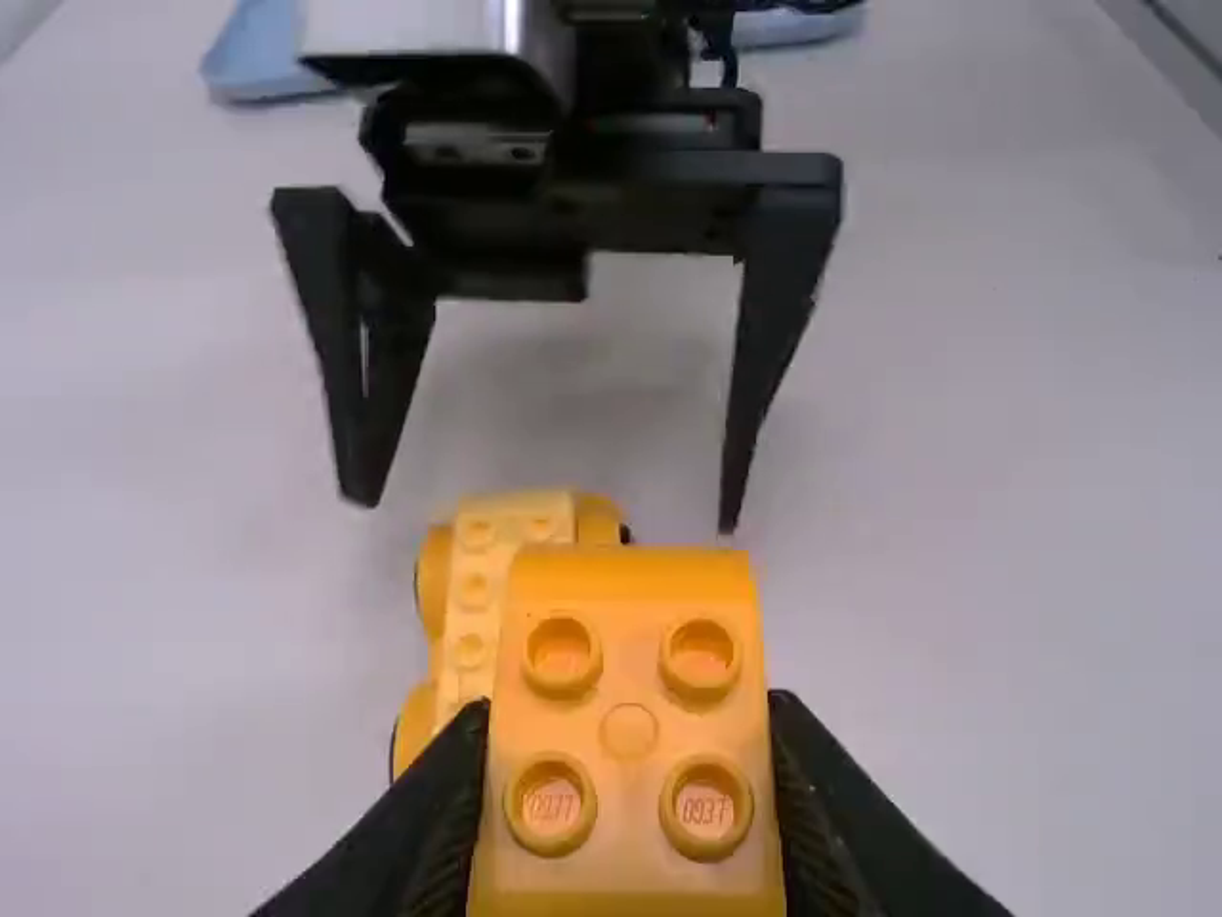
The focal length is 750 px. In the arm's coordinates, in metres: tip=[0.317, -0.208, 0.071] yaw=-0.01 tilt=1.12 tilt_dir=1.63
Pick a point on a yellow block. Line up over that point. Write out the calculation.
Yellow block: at (631, 753)
Going straight down, the gripper lands at: (631, 736)
Offset right in the image ≈ 0.002 m
Offset up in the image ≈ -0.005 m
Image right, in the arm's axes = (cos(yaw), sin(yaw)) = (cos(-0.01), sin(-0.01)) = (1.000, -0.010)
Image up, in the arm's axes = (-sin(yaw), cos(yaw)) = (0.010, 1.000)
Move = offset right * image right + offset up * image up = 0.002 * (1.000, -0.010) + (-0.005) * (0.010, 1.000) = (0.002, -0.005) m
Target = tip + move = (0.317, -0.208) + (0.002, -0.005) = (0.319, -0.213) m
Distance to move = sqrt(0.002^2 + (-0.005)^2) = 0.005 m
Lined up before moving (within 0.02 m)? 0.005 < 0.02, so yes
